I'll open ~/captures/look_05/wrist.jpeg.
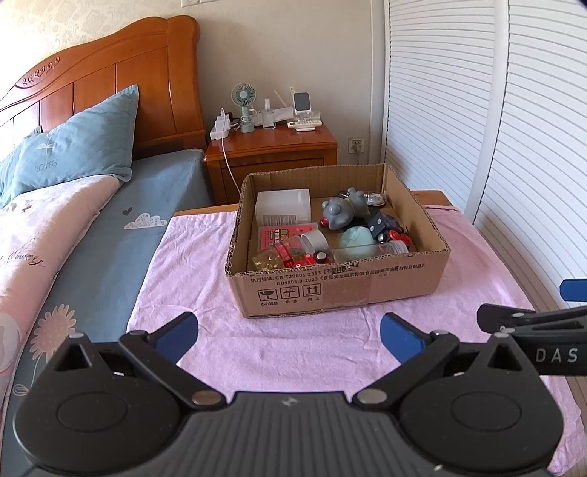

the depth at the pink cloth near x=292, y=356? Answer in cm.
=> 28.3
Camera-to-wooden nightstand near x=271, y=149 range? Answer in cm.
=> 93.3
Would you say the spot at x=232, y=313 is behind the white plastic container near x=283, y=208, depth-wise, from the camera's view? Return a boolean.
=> false
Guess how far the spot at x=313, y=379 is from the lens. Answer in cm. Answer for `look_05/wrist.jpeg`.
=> 25.9
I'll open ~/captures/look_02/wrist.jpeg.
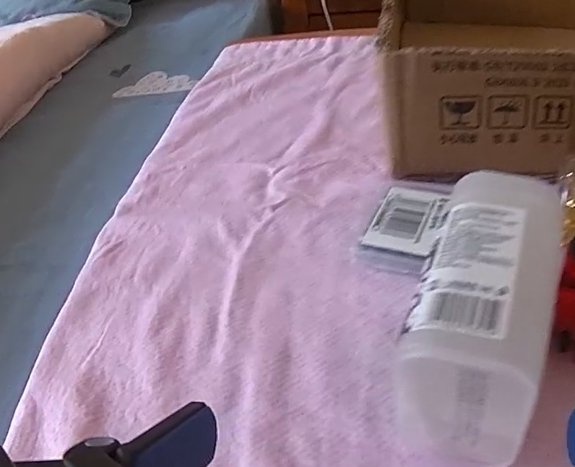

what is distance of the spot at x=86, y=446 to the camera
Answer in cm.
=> 9.3
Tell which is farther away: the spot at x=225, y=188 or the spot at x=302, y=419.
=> spot at x=225, y=188
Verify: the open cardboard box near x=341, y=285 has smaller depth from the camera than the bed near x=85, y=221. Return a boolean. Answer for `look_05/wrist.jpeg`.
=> true
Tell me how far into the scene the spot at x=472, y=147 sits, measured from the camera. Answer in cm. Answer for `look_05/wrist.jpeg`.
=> 64.9
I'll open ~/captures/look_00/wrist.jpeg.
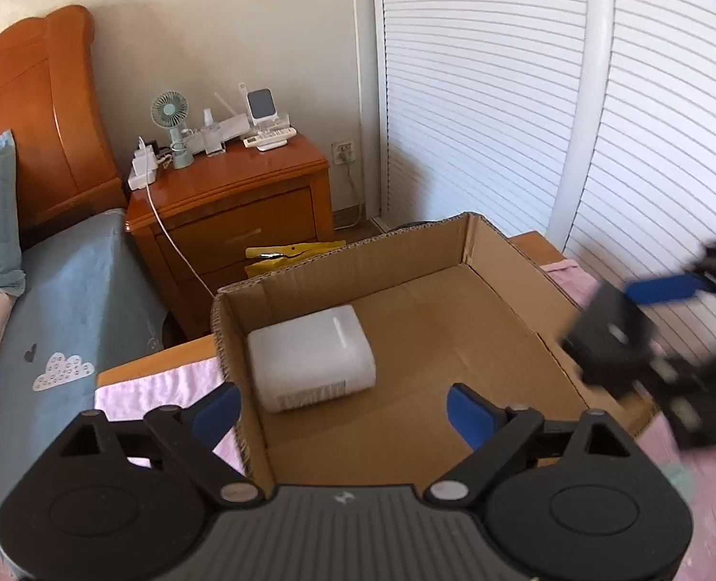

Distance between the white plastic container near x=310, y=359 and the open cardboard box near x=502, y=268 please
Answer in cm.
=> 19.2
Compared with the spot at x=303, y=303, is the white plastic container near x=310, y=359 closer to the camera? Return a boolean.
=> true
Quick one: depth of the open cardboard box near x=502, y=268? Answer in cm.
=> 31.0
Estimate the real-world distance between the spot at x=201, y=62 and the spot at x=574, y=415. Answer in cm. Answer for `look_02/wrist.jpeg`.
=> 70.0
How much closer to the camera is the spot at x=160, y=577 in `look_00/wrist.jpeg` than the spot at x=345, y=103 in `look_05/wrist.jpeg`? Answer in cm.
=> 119.0
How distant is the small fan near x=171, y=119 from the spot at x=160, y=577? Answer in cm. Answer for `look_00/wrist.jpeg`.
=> 93.6
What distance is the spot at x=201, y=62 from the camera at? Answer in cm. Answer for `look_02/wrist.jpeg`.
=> 72.8
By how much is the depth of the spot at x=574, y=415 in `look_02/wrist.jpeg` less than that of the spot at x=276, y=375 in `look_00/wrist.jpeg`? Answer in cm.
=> 10.9
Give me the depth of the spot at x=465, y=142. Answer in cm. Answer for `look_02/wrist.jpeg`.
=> 26.2
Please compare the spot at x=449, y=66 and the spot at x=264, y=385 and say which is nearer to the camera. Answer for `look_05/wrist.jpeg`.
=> spot at x=264, y=385
